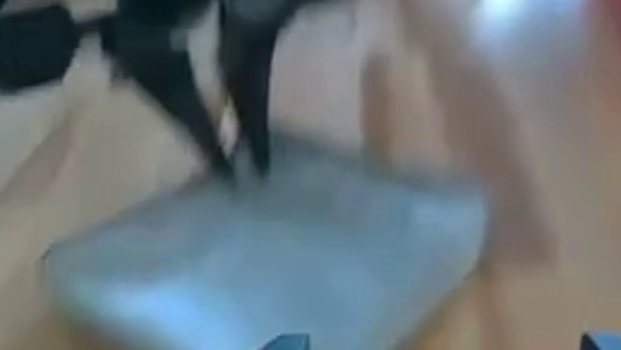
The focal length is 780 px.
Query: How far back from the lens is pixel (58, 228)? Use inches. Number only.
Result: 16.5
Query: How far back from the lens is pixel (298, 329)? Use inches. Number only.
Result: 12.4
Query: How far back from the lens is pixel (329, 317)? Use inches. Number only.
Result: 12.5
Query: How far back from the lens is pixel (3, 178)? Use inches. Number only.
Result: 18.5
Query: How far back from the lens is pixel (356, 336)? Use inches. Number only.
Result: 12.1
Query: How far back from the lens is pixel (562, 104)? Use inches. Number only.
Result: 17.7
